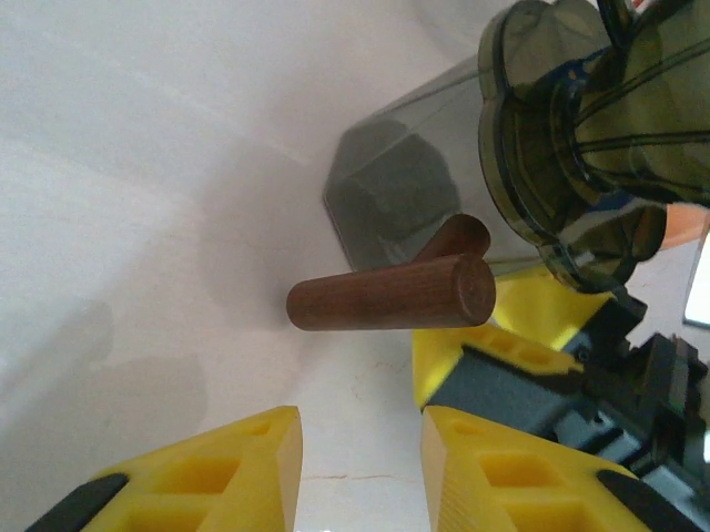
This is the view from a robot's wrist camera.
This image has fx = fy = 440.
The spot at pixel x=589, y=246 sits 13 cm from the camera.
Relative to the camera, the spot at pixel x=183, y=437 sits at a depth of 15 cm.
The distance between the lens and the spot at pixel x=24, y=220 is 14 cm.
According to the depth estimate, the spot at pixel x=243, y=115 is 18 cm from the camera.
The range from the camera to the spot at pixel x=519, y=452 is 7 cm.
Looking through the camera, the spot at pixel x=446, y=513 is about 7 cm away.
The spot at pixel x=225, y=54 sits 18 cm from the camera.
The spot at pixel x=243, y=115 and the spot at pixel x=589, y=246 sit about 14 cm from each other.
